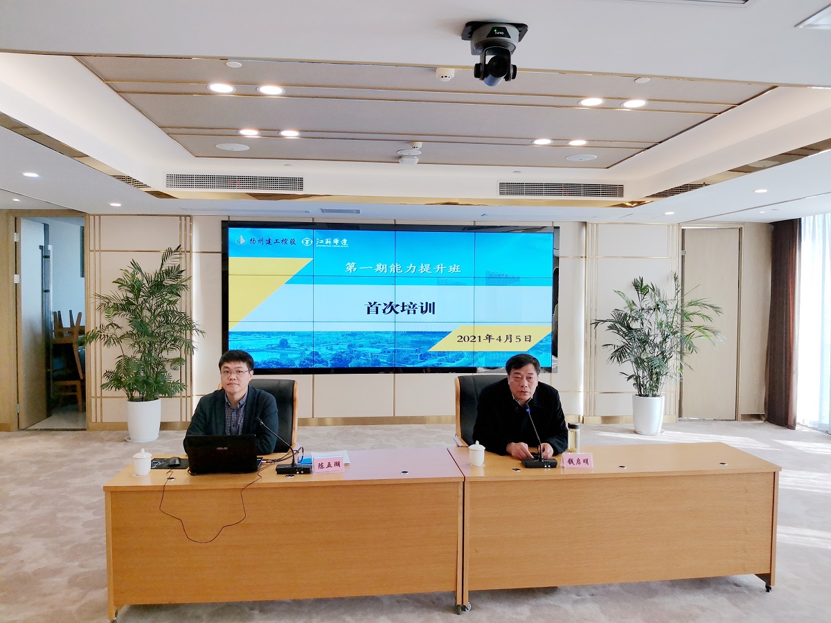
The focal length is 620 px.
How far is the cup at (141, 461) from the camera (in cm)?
324.5
